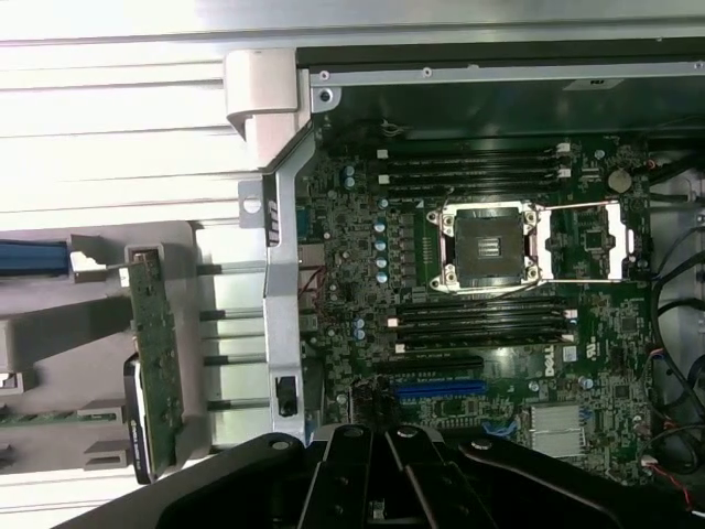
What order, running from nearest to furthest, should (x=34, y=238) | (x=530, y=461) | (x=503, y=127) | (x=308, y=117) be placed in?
(x=530, y=461) < (x=308, y=117) < (x=503, y=127) < (x=34, y=238)

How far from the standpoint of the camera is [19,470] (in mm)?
367

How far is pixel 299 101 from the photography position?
0.21m

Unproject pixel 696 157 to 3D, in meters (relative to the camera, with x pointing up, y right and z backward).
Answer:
(0.099, 0.303, -0.377)

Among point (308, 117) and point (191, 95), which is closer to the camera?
point (308, 117)

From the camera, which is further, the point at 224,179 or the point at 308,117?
the point at 224,179

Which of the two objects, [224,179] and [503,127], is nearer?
[503,127]

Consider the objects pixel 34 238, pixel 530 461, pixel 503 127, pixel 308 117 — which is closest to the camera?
pixel 530 461

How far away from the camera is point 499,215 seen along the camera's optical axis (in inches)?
14.21

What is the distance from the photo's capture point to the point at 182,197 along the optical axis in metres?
0.37

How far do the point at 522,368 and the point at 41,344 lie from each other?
0.35 meters

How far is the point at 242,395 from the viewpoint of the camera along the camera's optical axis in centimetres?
38.0

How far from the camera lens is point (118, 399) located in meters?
0.36

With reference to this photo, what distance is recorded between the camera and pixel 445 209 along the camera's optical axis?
36.0cm

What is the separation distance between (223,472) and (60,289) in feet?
1.16

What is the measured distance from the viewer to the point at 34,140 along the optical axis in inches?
14.49

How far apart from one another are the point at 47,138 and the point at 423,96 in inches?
12.98

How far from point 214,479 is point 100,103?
386mm

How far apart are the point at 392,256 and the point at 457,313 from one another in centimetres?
7.3

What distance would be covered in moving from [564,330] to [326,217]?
22.0 centimetres

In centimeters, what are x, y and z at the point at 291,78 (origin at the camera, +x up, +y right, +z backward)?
(9.1, -2.9, -20.6)

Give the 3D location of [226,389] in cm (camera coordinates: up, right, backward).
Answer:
(-10.5, -11.0, -37.9)

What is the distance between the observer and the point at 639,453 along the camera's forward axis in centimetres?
37.4
